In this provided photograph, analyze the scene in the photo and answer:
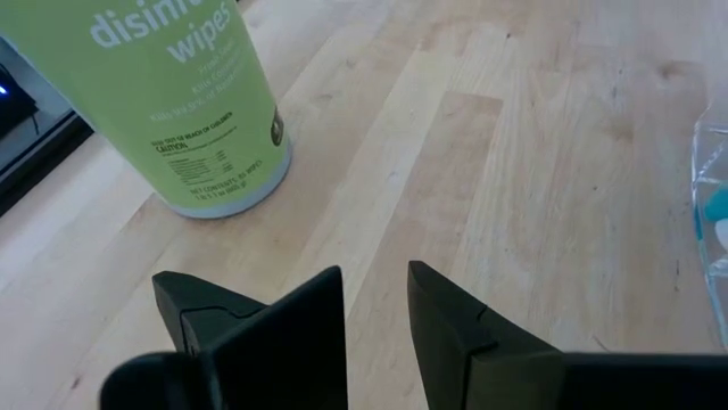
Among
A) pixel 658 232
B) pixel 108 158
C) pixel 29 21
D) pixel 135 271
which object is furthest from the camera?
pixel 108 158

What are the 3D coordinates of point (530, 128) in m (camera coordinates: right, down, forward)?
(0.127, -0.063, 0.286)

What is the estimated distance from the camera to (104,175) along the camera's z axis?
314 millimetres

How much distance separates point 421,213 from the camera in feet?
0.83

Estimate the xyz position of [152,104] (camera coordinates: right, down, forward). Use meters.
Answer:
(-0.108, -0.053, 0.184)

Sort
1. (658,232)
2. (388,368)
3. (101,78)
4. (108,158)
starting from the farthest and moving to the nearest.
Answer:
(108,158) → (658,232) → (388,368) → (101,78)

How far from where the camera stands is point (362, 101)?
328 millimetres

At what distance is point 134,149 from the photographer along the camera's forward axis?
210mm

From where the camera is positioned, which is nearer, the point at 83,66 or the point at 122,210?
the point at 83,66

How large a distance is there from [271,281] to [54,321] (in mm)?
146

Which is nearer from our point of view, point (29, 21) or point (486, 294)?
point (29, 21)

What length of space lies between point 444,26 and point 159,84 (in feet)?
0.99

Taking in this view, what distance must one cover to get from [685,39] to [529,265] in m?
0.28

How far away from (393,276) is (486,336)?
16.5 cm

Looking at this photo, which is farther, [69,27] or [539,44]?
[539,44]

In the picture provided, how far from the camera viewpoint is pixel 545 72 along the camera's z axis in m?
0.32

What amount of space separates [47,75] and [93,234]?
0.475 feet

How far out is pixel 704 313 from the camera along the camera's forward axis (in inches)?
7.65

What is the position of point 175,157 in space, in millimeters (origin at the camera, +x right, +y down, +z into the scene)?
(-112, -30, 215)

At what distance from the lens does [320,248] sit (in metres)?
0.25

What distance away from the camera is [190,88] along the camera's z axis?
0.19m

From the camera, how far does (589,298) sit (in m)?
0.21

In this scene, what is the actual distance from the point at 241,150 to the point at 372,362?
149 millimetres
